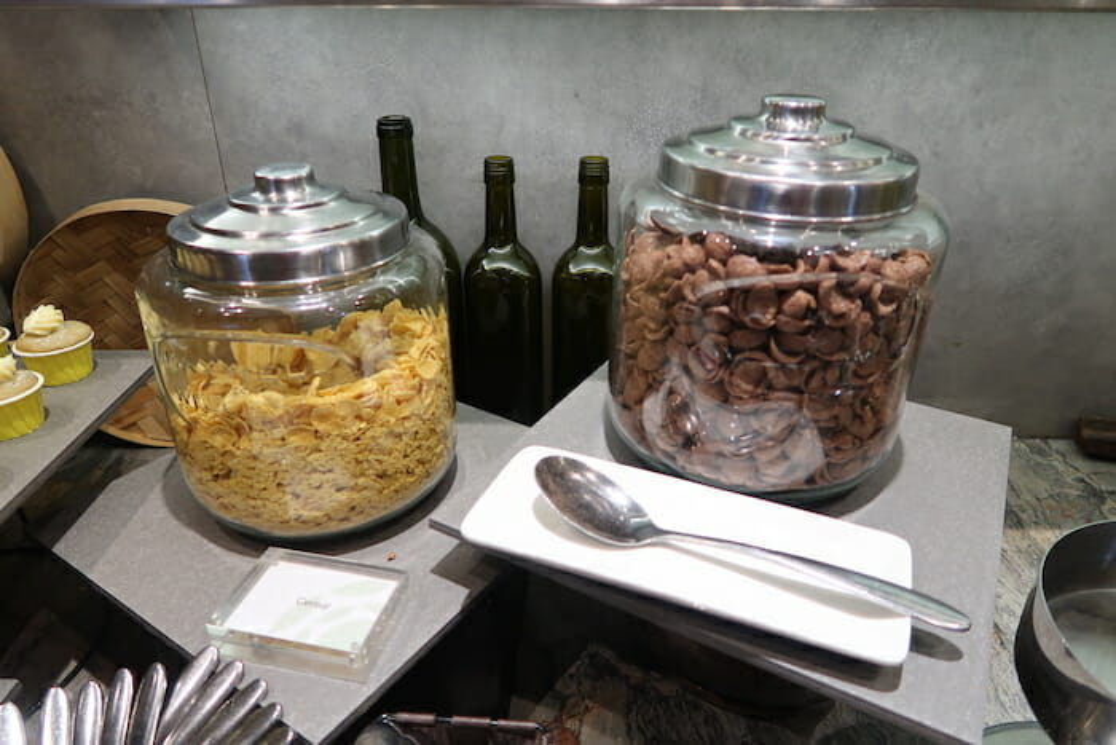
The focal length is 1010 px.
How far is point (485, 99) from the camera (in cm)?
81.0
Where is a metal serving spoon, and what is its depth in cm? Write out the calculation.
Location: (636, 530)
Opposite edges: (534, 476), (971, 622)
Size in the image = sqrt((971 - 534)^2 + (622 - 476)^2) = 461 px
Real size ≈ 26.4 cm
Depth = focal length * real size / size in the image = 1010 * 26.4 / 461 = 57.8 cm
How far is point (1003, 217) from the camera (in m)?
0.820
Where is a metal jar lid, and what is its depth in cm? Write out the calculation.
Location: (789, 166)
Opposite edges: (662, 157), (917, 179)
Size in the image = sqrt((917 - 662)^2 + (179 - 157)^2) = 256 px
Real size ≈ 14.3 cm
Depth = focal length * real size / size in the image = 1010 * 14.3 / 256 = 56.4 cm
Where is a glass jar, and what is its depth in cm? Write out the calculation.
Location: (772, 303)
Opposite edges: (734, 488), (817, 99)
Size in the image = sqrt((817 - 734)^2 + (488 - 99)^2) = 398 px
Real size ≈ 22.7 cm
Depth = focal length * real size / size in the image = 1010 * 22.7 / 398 = 57.6 cm
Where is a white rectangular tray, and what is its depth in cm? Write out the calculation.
Location: (710, 568)
Opposite edges: (480, 498), (907, 619)
Size in the image = sqrt((907 - 480)^2 + (619 - 498)^2) = 444 px
Real size ≈ 24.9 cm
Depth = focal length * real size / size in the image = 1010 * 24.9 / 444 = 56.6 cm
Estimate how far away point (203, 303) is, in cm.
58.4
